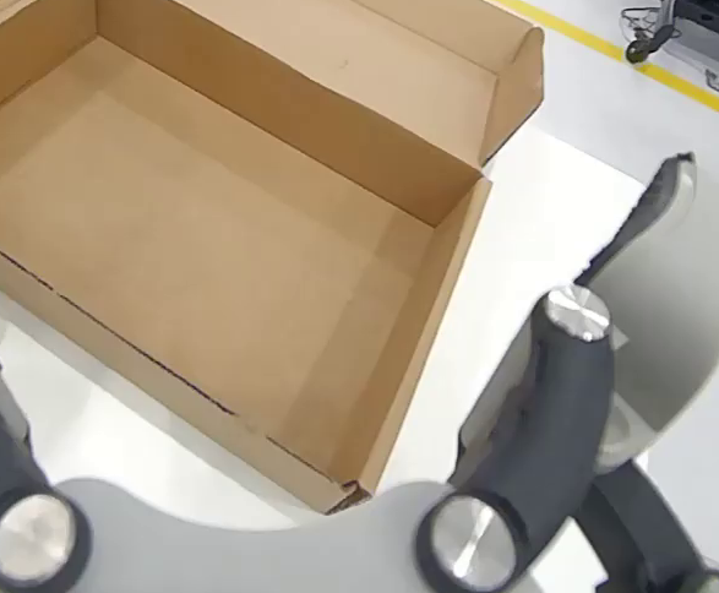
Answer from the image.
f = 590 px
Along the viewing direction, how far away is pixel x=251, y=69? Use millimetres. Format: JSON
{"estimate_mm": 392}
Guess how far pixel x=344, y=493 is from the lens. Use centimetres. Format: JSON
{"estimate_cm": 29.3}
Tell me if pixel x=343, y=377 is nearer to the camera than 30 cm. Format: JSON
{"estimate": false}
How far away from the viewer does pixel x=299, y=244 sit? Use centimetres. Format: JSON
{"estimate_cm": 39.7}
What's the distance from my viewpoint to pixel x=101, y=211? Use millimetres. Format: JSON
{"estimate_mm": 358}
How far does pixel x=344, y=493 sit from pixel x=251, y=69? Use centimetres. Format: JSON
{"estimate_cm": 27.2}
